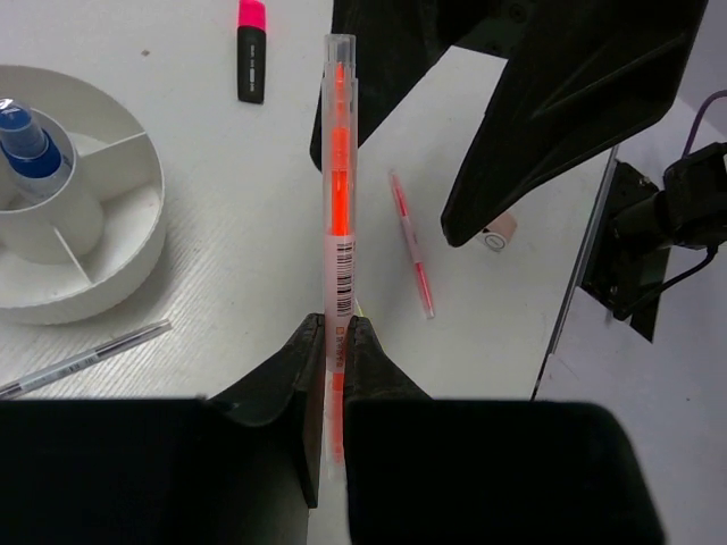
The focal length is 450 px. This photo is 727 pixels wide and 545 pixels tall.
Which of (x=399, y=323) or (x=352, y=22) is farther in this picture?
(x=399, y=323)

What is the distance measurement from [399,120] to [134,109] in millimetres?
254

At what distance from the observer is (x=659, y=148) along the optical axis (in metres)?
0.616

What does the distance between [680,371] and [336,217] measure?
1.871 ft

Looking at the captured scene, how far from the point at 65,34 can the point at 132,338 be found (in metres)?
0.266

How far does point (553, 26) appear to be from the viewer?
10.0 cm

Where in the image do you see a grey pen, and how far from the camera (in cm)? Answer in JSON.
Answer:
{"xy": [80, 361], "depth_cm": 31.1}

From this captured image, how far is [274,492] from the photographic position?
0.199 feet

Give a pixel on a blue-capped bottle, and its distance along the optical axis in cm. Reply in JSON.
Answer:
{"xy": [25, 136], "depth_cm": 20.3}

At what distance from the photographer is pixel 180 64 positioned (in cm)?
40.1

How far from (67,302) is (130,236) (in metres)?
0.088

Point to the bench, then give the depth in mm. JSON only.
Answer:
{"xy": [227, 261], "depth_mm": 371}

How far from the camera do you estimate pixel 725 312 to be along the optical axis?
578 mm

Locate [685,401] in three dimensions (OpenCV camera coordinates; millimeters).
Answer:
(385, 145, 514)

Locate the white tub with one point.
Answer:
(136, 244)

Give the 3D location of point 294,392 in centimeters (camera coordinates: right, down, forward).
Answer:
(-1.1, 2.2, 8.3)

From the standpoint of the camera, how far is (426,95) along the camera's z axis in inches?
19.39

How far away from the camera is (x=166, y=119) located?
384 millimetres

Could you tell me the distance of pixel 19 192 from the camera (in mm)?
238

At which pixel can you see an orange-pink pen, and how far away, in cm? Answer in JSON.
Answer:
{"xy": [337, 170], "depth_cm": 12.5}

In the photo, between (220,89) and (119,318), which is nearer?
(119,318)
